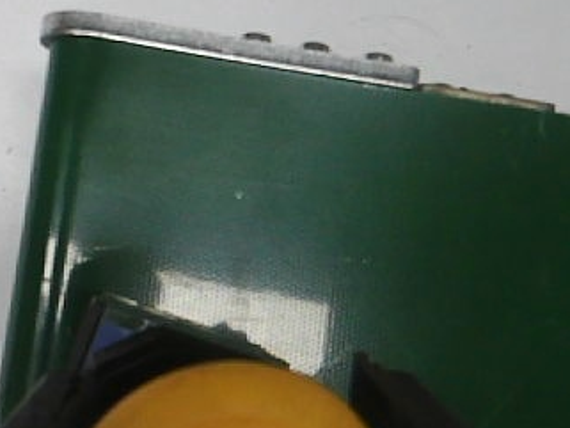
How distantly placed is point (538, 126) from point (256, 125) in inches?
2.49

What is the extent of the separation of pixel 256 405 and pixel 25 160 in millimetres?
161

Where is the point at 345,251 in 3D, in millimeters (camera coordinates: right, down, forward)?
(13, 8, 188)

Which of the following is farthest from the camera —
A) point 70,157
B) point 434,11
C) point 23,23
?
point 434,11

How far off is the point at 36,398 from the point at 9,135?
0.492 ft

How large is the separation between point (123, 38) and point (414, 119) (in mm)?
65

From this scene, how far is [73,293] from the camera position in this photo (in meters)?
0.177

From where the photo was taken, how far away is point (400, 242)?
0.624 feet

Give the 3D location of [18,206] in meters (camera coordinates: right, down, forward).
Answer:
(-0.075, -0.002, 0.242)

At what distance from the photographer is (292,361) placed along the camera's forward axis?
184 millimetres

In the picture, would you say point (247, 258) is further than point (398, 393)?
Yes

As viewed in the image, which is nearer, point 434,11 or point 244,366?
point 244,366

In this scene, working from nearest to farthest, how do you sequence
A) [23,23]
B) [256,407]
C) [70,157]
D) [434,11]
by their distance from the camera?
[256,407]
[70,157]
[23,23]
[434,11]

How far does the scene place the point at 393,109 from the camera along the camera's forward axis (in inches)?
7.56

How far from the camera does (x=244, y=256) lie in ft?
0.602

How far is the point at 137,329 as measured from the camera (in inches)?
5.98

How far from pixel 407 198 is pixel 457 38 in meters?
0.101

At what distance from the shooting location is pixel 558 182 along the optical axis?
0.199 metres

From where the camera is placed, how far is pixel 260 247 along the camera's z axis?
0.605ft

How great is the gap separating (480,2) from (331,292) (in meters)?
0.132

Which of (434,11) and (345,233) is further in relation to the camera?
(434,11)

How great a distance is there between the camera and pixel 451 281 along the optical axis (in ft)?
0.629

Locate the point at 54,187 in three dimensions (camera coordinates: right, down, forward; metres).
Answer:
(-0.048, -0.006, 0.179)
